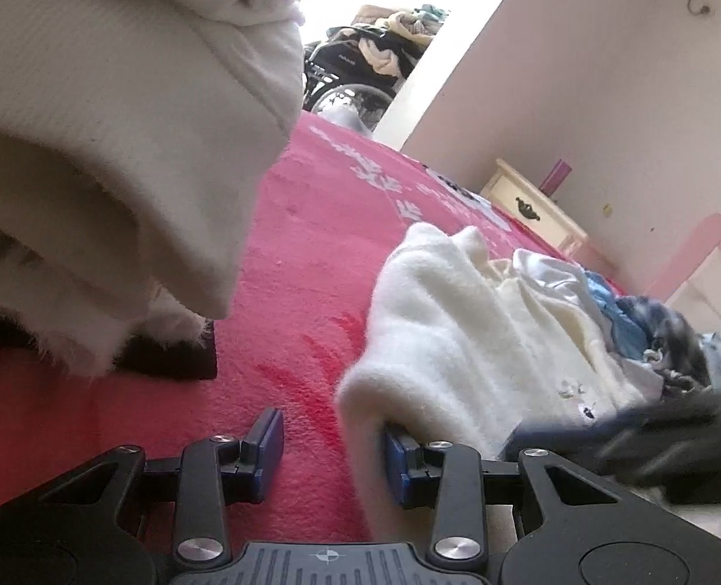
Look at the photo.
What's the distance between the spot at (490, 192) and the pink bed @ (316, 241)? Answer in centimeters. 157.3 cm
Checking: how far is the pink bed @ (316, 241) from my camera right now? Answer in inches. 12.0 in
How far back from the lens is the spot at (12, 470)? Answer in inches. 3.2 in
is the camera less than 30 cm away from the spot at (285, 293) Yes
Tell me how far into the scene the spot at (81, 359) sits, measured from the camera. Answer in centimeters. 10.9 cm
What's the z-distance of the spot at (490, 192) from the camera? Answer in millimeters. 1720 mm
